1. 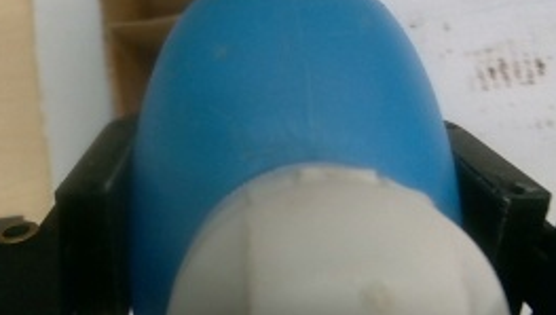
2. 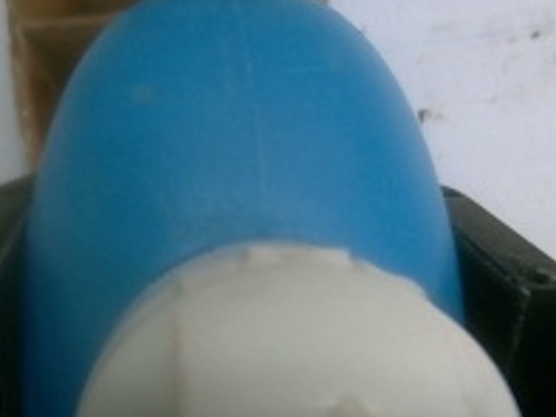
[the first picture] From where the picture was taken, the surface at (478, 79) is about 45 cm away.
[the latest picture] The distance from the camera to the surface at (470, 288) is 9 cm.
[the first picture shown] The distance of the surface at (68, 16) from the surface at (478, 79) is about 41 cm.
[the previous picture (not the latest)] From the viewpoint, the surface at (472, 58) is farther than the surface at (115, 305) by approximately 37 cm.
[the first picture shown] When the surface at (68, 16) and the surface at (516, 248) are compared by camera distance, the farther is the surface at (68, 16).
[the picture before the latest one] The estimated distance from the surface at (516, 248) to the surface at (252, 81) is 5 cm.
